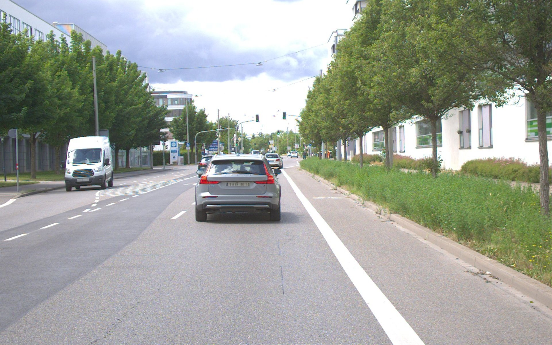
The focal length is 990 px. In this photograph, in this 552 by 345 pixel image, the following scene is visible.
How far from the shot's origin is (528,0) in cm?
1498

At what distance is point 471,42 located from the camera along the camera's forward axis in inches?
659

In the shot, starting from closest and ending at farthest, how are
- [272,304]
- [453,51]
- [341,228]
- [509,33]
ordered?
[272,304] < [509,33] < [453,51] < [341,228]

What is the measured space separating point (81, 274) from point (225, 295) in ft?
8.63

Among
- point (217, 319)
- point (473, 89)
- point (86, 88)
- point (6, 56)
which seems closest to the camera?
point (217, 319)

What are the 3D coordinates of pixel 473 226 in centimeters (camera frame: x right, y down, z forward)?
(313, 89, 1549)

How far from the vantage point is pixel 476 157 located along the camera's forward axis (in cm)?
5745

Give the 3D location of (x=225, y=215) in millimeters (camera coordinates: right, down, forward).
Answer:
(-1043, 976, 20948)

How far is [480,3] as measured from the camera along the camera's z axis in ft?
52.3

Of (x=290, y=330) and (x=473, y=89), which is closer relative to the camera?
(x=290, y=330)

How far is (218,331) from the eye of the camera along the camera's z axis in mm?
8363

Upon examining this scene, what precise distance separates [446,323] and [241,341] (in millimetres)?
2085

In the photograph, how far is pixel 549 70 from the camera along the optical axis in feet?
52.9

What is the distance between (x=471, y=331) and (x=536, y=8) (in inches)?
330

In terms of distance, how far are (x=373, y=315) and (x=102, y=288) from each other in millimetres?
3342

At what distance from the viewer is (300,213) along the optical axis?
2516 centimetres

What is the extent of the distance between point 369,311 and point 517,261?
363 centimetres

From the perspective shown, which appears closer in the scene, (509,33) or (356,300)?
(356,300)

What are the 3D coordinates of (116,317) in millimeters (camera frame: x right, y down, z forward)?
(-1452, 1356, 9043)

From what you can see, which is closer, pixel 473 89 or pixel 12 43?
pixel 473 89

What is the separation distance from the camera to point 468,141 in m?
60.1

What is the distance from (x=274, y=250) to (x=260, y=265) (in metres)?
2.02

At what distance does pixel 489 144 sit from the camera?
5447 centimetres
